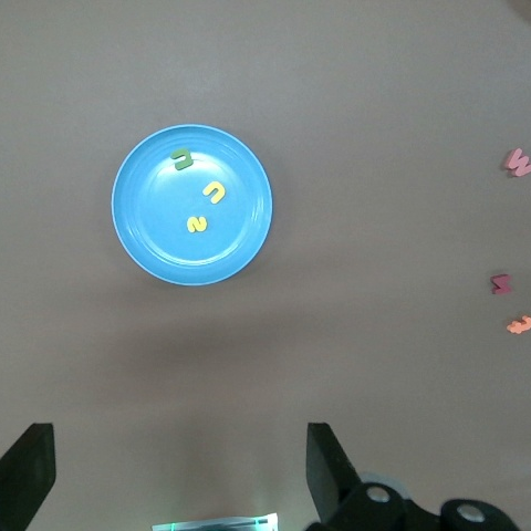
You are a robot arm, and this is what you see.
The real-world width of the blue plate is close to 19.6cm.
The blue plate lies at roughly 55.2cm from the camera.
